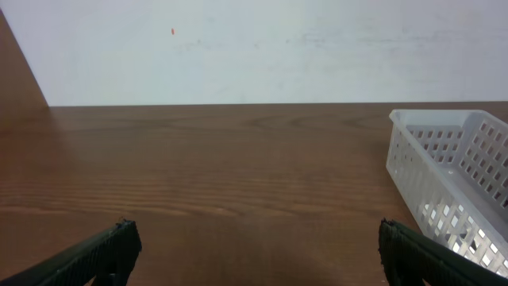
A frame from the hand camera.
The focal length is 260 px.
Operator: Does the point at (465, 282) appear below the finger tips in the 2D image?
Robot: yes
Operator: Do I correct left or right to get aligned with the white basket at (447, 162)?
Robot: right
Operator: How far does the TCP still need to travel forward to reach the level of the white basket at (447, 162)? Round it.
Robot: roughly 26 centimetres
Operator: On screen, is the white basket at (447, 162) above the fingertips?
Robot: yes
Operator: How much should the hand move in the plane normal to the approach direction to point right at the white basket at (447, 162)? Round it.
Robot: right by 28 centimetres, then down by 12 centimetres
